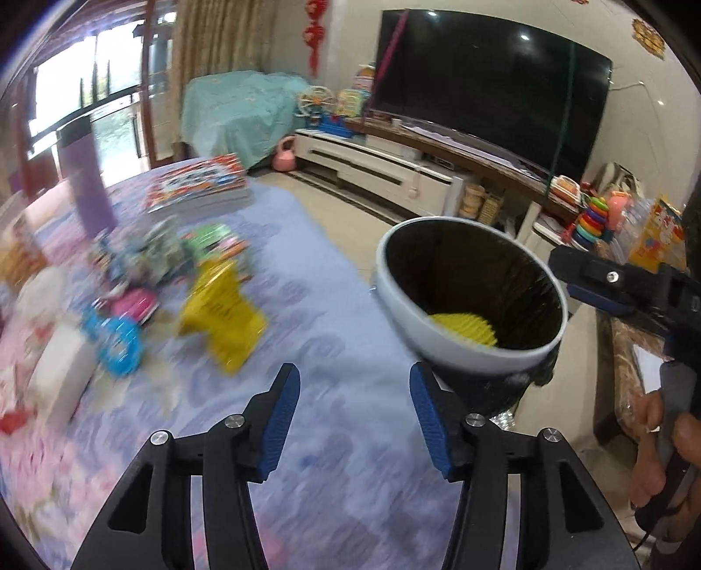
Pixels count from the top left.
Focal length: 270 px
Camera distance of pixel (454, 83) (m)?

approx. 0.959 m

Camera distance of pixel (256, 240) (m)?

approx. 0.288 m

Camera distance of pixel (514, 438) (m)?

approx. 0.069 m

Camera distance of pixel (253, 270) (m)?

approx. 0.251 m

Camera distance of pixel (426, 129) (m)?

approx. 1.185 m

